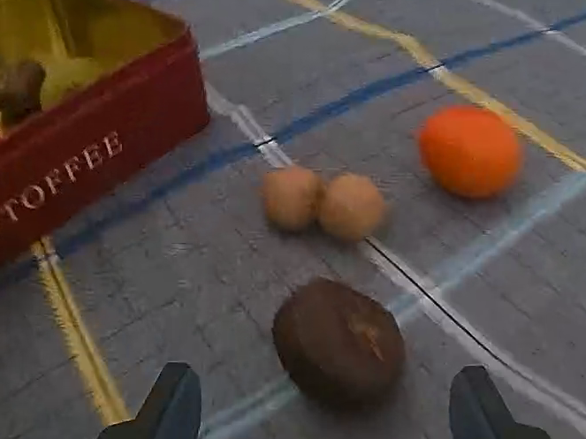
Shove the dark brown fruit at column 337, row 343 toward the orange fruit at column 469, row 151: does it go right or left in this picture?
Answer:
Right.
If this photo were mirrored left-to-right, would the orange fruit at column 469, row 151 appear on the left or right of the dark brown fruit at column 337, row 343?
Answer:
Left.
